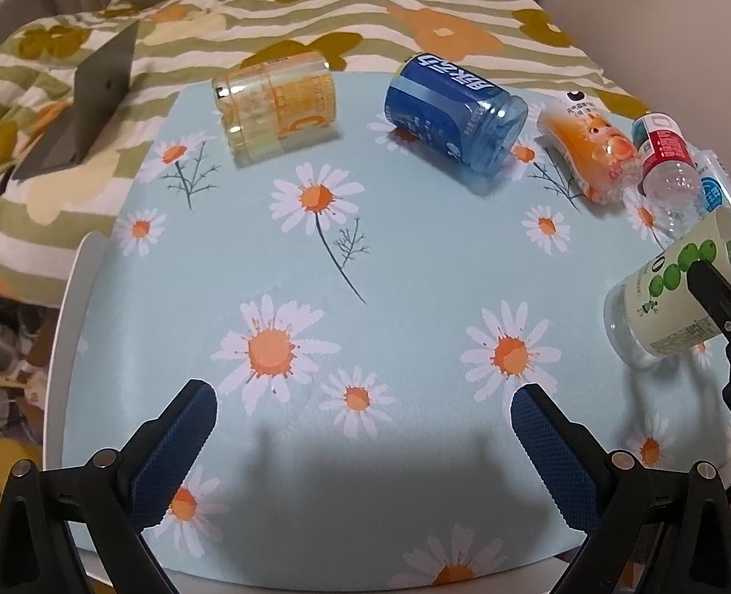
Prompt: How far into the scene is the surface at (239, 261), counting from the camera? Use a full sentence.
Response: The surface at (239, 261) appears at a camera distance of 7.9 inches.

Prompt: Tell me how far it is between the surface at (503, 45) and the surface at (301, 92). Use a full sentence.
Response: The 3D distance between the surface at (503, 45) and the surface at (301, 92) comes to 30.2 inches.

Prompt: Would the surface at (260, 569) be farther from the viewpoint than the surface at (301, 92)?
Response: No

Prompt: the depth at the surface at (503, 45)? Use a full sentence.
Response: From the viewpoint of this photo, the surface at (503, 45) is 25.7 inches away.

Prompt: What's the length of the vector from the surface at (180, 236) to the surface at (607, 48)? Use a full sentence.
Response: From the surface at (180, 236) to the surface at (607, 48) it is 50.2 inches.

